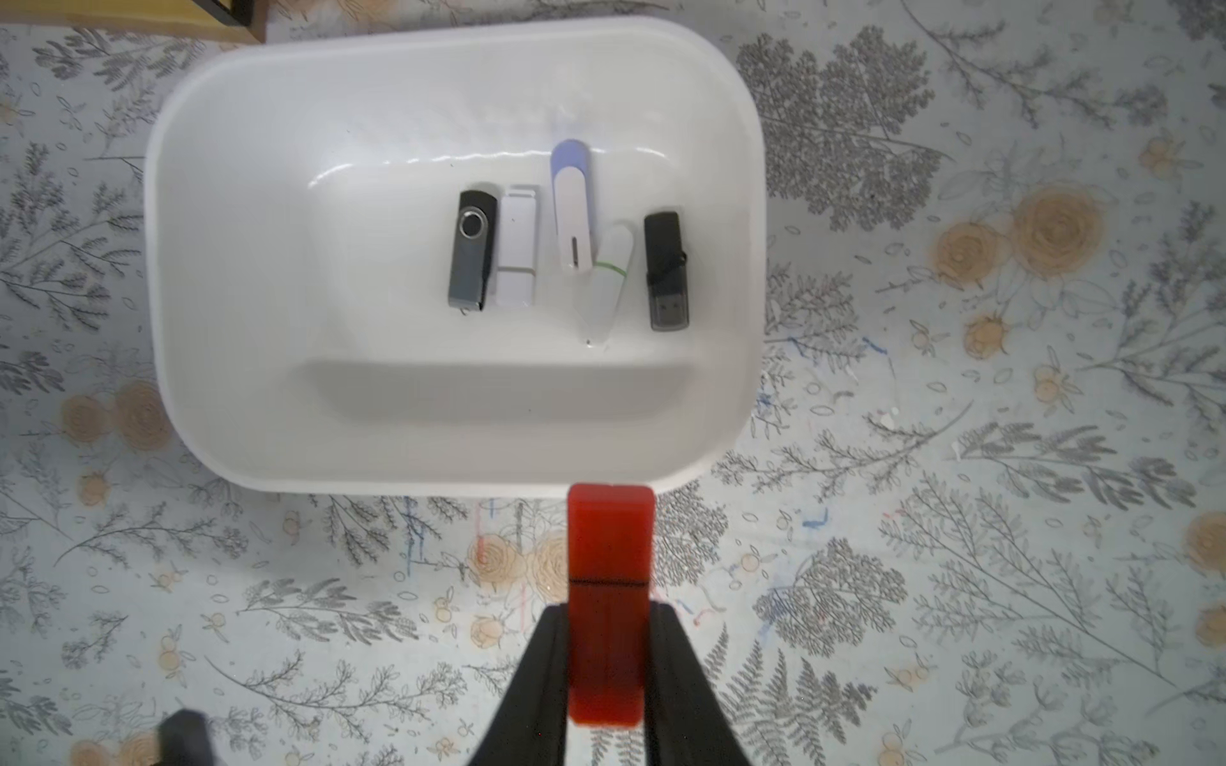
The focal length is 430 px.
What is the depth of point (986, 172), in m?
0.21
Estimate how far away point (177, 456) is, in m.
0.25
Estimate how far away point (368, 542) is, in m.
0.24
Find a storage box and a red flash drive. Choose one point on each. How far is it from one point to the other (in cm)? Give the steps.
Storage box: pixel (218, 318), depth ≈ 19.9 cm
Red flash drive: pixel (610, 544), depth ≈ 8.2 cm
Gap in the image plane ≈ 18.9 cm
Depth gap = 19.9 − 8.2 = 11.7 cm
Straight-line distance = √(gap in the image plane² + depth gap²) = √(18.9² + 11.7²) = 22.2 cm
